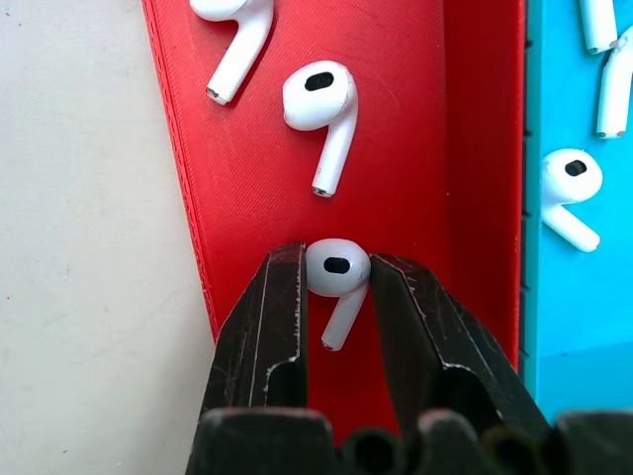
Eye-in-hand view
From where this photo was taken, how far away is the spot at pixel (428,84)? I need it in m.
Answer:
roughly 0.101 m
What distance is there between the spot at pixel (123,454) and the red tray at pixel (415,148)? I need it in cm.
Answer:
roughly 12.7 cm
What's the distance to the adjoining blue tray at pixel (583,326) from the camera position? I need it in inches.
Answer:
roughly 4.8 in
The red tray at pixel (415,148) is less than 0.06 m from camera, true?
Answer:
no
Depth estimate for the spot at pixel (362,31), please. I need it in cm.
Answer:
roughly 9.6 cm
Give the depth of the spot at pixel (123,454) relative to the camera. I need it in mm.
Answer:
roughly 120 mm
